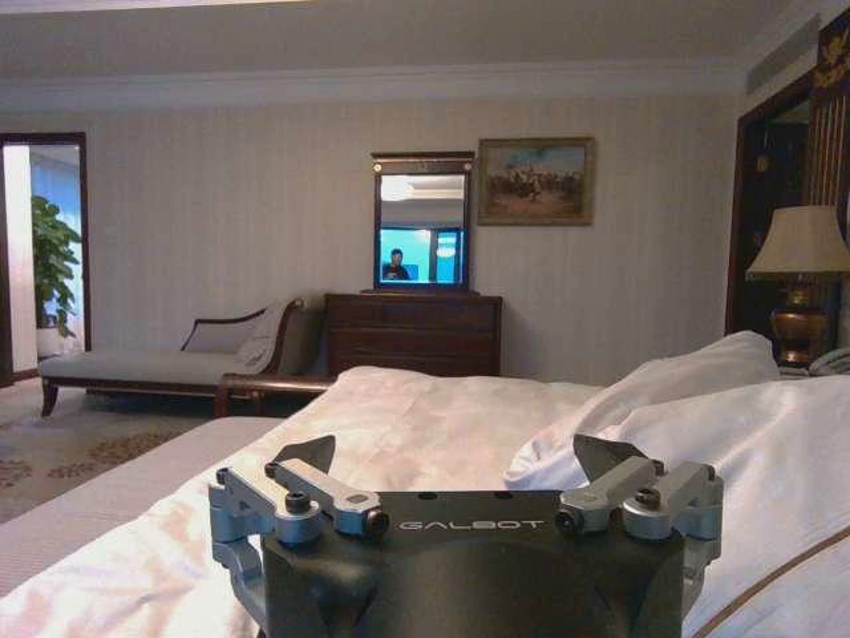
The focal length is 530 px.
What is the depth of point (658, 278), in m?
3.541
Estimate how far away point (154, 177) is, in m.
3.877
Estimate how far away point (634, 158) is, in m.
3.507
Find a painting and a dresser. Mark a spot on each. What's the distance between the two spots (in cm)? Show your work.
Painting: at (535, 182), depth ≈ 358.6 cm
Dresser: at (444, 335), depth ≈ 326.7 cm
Offset in the image plane ≈ 122.1 cm
Depth offset = 358.6 − 326.7 = 31.9 cm
Distance = √(offset in the image plane² + depth offset²) = √(122.1² + 31.9²) = 126.2 cm
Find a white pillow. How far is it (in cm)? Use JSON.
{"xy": [748, 368], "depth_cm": 92.9}
